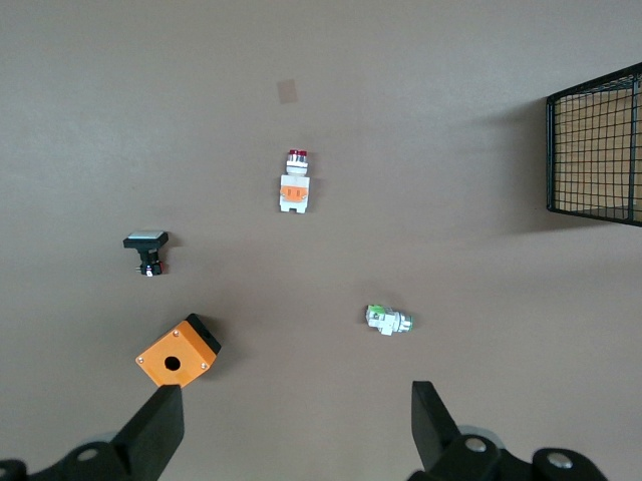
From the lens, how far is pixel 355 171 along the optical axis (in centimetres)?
54.0

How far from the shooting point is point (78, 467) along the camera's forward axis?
98 mm

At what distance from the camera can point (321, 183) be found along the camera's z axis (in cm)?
54.3

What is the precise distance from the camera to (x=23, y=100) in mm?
524

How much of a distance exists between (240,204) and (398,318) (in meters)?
0.274

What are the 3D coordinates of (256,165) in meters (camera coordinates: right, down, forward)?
(-0.094, -0.110, 0.539)

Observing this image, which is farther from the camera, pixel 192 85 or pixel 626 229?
pixel 626 229

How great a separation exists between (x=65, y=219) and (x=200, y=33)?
323mm

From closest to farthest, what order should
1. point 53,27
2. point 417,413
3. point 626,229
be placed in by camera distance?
point 417,413 < point 53,27 < point 626,229

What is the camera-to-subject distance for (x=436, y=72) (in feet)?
1.691

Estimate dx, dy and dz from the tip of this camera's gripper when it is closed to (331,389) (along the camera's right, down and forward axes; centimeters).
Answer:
(2.2, 16.2, 43.7)

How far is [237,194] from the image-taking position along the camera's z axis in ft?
1.793

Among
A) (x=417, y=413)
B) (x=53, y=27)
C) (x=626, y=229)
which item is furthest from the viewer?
(x=626, y=229)

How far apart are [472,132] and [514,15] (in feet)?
0.508

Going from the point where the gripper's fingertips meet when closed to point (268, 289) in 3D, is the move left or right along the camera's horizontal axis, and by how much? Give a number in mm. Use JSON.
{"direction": "left", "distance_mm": 72}

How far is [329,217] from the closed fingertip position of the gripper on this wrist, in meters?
0.400

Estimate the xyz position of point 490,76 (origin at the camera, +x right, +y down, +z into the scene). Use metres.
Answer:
(0.222, -0.225, 0.516)

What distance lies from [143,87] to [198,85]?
7.4 cm

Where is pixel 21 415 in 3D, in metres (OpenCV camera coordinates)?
(-0.478, 0.270, 0.611)

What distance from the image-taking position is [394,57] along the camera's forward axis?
1.680 feet

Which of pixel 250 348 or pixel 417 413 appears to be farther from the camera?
pixel 250 348

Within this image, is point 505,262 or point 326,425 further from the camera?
point 326,425

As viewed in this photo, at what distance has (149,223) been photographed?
0.554 m

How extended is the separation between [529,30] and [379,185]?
27.9 centimetres

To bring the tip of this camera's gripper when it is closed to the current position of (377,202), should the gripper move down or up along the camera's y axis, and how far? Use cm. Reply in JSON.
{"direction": "up", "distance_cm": 12.1}

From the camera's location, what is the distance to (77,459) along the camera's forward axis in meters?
0.101

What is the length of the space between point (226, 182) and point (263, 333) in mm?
228
